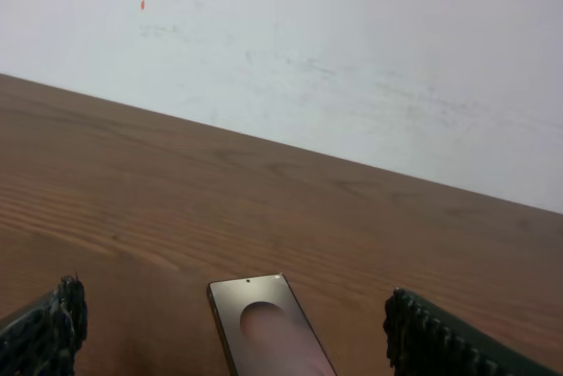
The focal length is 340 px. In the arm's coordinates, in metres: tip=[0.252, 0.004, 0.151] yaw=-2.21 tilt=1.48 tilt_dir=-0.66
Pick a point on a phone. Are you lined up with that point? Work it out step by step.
Phone: pixel (271, 344)
Where the gripper would land if lowered vertically: below the picture
Error right in the picture ≈ 0.062 m
Error up in the picture ≈ 0.099 m
Picture right, in the arm's axes = (cos(yaw), sin(yaw)) = (cos(-2.21), sin(-2.21)) = (-0.597, -0.803)
Picture up, in the arm's axes = (-sin(yaw), cos(yaw)) = (0.803, -0.597)
Move = error right × picture right + error up × picture up = 0.062 × (-0.597, -0.803) + 0.099 × (0.803, -0.597) = (0.042, -0.109) m
Target = tip + move = (0.252, 0.004) + (0.042, -0.109) = (0.294, -0.105) m
Length of the move = √(0.042² + (-0.109)²) = 0.117 m
Lined up (within 0.02 m)? 0.117 ≥ 0.02, so no
